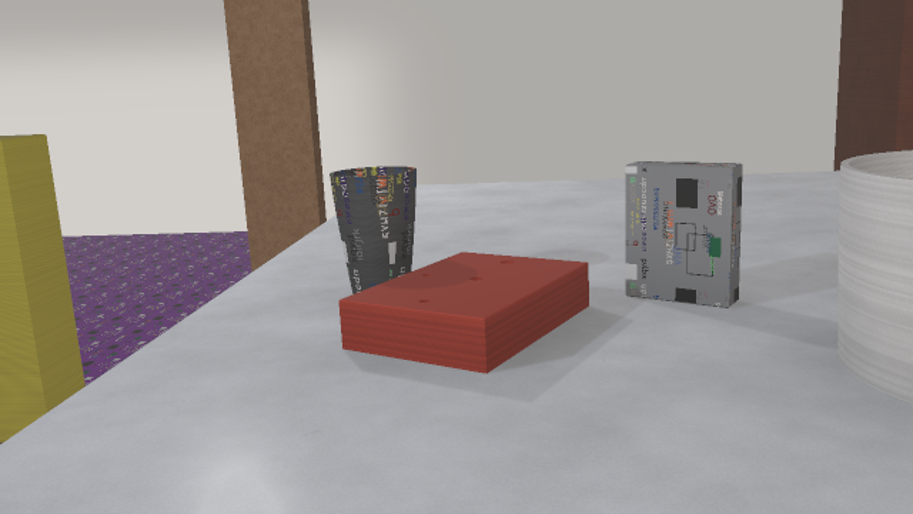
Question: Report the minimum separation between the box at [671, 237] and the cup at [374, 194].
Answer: 107 millimetres

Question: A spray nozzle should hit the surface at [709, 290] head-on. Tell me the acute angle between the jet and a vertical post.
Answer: 90°

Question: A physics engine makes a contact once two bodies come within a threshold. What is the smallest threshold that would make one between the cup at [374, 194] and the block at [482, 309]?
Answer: 22 millimetres

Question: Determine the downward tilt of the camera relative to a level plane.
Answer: 12°

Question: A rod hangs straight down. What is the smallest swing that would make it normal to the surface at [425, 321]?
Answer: 90°

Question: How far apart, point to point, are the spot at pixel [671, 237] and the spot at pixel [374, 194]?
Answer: 147 millimetres

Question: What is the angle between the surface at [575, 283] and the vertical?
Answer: 0°

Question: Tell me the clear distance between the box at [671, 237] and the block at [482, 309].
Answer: 25 millimetres

